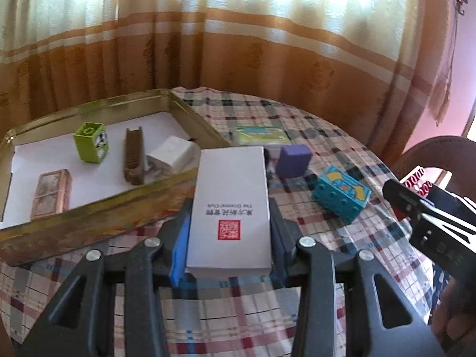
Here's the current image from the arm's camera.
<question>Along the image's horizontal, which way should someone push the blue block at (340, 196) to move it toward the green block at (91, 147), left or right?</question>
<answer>left</answer>
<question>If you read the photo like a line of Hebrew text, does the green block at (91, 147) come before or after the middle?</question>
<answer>after</answer>
